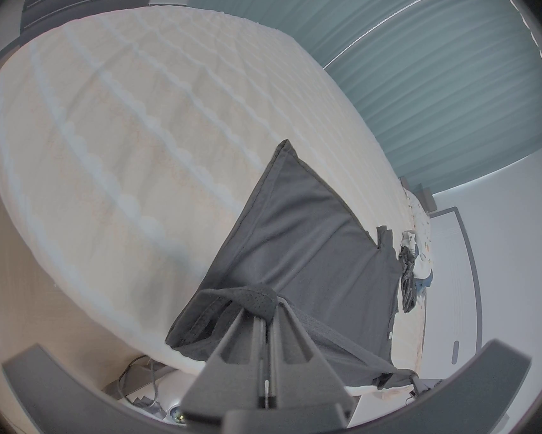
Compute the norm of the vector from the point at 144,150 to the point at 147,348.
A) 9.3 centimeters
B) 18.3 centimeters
B)
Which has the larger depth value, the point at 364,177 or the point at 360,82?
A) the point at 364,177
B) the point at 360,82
B)
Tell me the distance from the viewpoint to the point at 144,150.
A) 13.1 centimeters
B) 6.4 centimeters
A)
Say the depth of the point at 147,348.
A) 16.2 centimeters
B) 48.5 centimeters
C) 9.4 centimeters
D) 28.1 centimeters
C)
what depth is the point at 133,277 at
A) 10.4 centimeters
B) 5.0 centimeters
A)
